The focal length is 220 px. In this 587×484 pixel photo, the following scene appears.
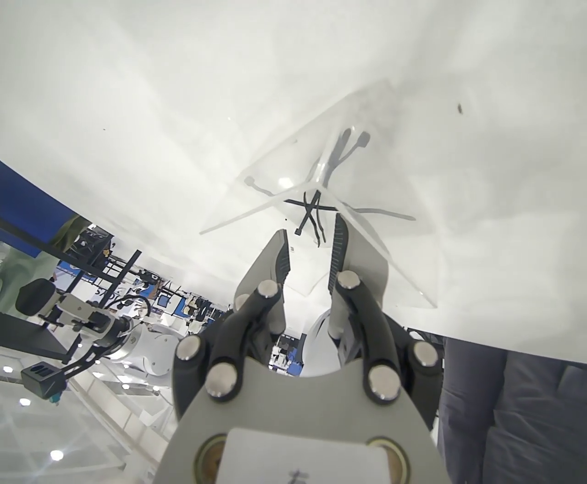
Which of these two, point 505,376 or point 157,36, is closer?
point 157,36

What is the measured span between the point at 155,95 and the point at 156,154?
0.168 ft

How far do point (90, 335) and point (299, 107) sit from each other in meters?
0.44

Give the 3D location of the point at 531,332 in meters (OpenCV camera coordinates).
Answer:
(0.198, 0.084, 0.180)

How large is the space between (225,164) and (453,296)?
0.19 metres

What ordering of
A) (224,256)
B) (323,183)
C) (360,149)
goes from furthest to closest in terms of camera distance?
(224,256)
(323,183)
(360,149)

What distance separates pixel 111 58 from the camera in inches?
3.31

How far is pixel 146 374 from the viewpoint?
39.1 cm

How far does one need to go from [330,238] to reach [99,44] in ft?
0.50

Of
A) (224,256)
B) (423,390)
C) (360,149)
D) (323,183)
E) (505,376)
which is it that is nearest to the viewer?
(423,390)

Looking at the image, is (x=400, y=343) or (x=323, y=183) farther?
(x=323, y=183)

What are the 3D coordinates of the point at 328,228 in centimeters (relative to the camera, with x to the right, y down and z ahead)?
(1.9, -0.4, 14.5)

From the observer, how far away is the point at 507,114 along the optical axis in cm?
6.1

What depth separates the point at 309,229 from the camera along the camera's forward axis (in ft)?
0.50

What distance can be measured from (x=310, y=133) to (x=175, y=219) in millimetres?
203

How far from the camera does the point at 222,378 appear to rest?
0.06 m

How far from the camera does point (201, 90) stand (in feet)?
0.28

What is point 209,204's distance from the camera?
0.17 m

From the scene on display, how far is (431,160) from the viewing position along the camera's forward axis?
82mm

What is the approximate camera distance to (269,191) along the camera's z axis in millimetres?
131

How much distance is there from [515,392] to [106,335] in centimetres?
79.0

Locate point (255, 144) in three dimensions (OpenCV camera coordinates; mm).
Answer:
(-21, -42, 103)

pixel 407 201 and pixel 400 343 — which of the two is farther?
pixel 407 201
